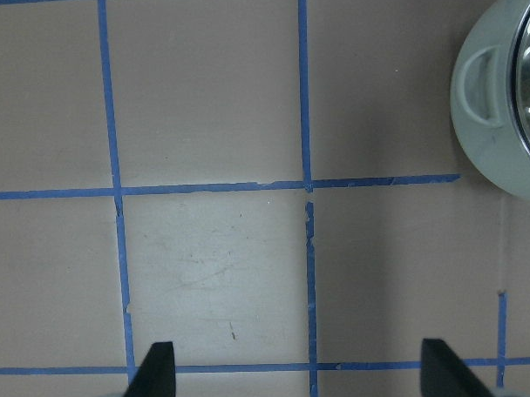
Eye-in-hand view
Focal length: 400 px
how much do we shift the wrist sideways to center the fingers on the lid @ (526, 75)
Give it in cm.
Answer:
23.0 right
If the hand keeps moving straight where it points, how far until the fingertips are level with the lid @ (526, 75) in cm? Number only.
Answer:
22.4
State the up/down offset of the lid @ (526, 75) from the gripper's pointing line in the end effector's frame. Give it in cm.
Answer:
15.4 up
